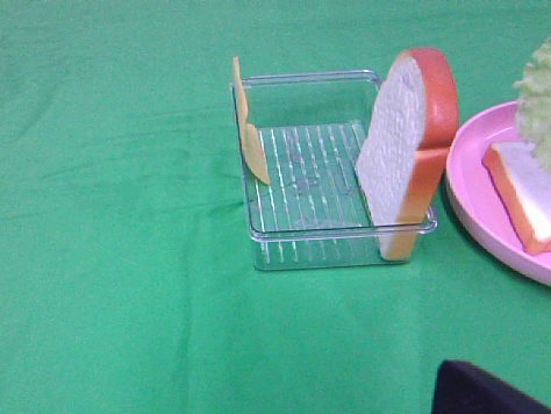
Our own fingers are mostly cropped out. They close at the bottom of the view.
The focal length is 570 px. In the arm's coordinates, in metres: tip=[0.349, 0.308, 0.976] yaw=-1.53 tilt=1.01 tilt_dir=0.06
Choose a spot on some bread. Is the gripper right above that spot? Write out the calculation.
Bread: at (538, 202)
Spot straight below the gripper: below the image
Offset right in the image ~ 0.255 m
Offset up in the image ~ 0.252 m
Image right, in the arm's axes = (cos(yaw), sin(yaw)) = (cos(-1.53), sin(-1.53)) = (0.041, -0.999)
Image up, in the arm's axes = (-sin(yaw), cos(yaw)) = (0.999, 0.041)
Move = offset right * image right + offset up * image up = 0.255 * (0.041, -0.999) + 0.252 * (0.999, 0.041) = (0.262, -0.244) m
Target = tip + move = (0.349, 0.308) + (0.262, -0.244) = (0.611, 0.064) m
Distance to move = sqrt(0.262**2 + (-0.244)**2) = 0.358 m
Lined up (within 0.02 m)? 0.358 >= 0.02, so no
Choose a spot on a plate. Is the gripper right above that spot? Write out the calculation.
Plate: at (477, 204)
Spot straight below the gripper: below the image
Offset right in the image ~ 0.223 m
Offset up in the image ~ 0.273 m
Image right, in the arm's axes = (cos(yaw), sin(yaw)) = (cos(-1.53), sin(-1.53)) = (0.041, -0.999)
Image up, in the arm's axes = (-sin(yaw), cos(yaw)) = (0.999, 0.041)
Move = offset right * image right + offset up * image up = 0.223 * (0.041, -0.999) + 0.273 * (0.999, 0.041) = (0.282, -0.212) m
Target = tip + move = (0.349, 0.308) + (0.282, -0.212) = (0.631, 0.096) m
Distance to move = sqrt(0.282**2 + (-0.212)**2) = 0.353 m
Lined up (within 0.02 m)? 0.353 >= 0.02, so no
